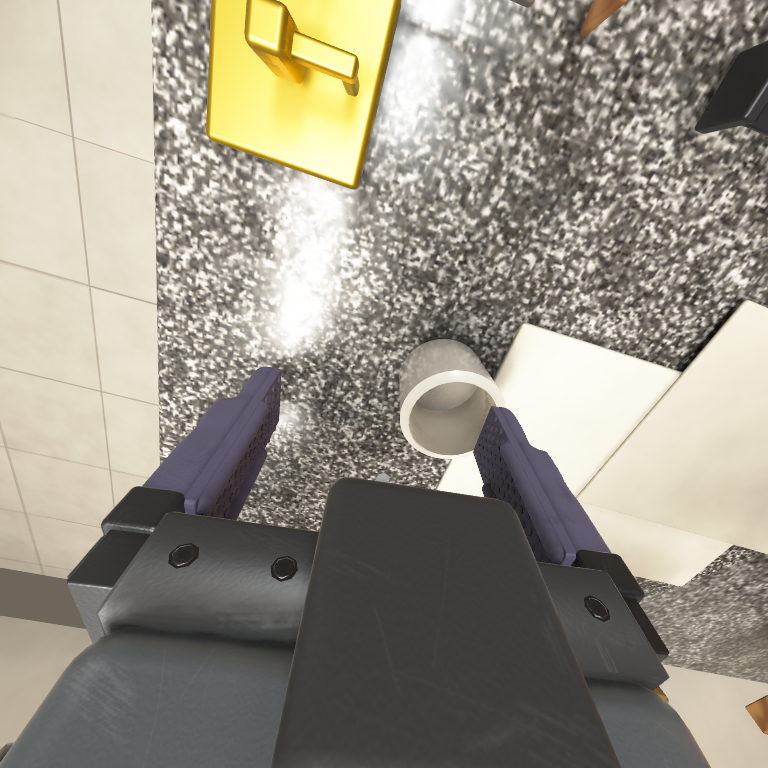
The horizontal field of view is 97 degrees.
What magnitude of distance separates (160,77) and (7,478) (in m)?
2.256

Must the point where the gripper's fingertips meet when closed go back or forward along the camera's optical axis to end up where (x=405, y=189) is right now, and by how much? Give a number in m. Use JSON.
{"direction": "forward", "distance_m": 0.152}

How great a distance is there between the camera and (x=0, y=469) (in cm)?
161.4

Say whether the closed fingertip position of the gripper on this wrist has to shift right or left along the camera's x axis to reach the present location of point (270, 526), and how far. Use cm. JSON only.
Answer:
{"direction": "left", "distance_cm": 2.3}

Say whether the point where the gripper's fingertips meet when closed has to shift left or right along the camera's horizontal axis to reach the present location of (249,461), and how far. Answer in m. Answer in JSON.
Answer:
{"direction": "left", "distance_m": 0.048}

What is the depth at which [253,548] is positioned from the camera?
0.064m

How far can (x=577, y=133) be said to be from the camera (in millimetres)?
289

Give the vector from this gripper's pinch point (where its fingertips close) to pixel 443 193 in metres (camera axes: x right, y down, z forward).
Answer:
(0.055, -0.189, 0.153)

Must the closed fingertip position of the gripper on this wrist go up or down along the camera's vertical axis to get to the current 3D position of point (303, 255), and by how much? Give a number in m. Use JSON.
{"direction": "up", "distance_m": 0.142}

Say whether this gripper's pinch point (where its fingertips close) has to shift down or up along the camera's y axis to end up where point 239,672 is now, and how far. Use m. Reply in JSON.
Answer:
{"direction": "down", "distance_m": 0.027}

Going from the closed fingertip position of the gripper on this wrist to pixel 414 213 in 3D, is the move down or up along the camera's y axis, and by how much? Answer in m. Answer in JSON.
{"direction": "up", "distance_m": 0.175}

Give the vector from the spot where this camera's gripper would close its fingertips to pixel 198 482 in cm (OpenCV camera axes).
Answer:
(-4.7, 1.2, -7.1)

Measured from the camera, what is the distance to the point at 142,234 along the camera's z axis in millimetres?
1116

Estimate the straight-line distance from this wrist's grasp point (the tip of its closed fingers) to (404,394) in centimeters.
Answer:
16.4

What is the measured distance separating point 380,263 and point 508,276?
0.131 m

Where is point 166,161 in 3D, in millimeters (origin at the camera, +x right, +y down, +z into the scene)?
(-194, -199, 302)

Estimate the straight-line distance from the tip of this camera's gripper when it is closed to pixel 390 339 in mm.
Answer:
230

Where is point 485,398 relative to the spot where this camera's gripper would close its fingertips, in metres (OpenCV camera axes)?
(0.111, 0.002, 0.210)

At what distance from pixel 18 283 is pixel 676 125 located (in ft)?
5.898

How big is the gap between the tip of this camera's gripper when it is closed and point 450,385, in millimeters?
257
